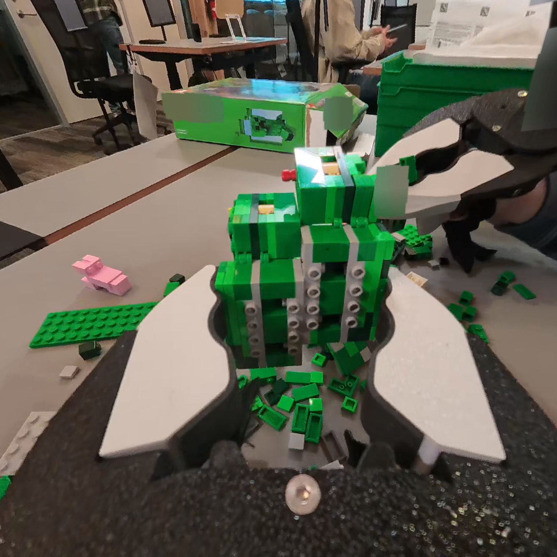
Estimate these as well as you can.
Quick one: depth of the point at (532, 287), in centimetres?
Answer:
24.2 cm
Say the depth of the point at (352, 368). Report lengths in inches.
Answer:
7.4 in
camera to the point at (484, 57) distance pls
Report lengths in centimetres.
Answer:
35.7 cm
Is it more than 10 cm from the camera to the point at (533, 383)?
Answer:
Yes
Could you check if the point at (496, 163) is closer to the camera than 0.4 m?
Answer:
Yes
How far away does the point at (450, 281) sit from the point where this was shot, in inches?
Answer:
10.0 in
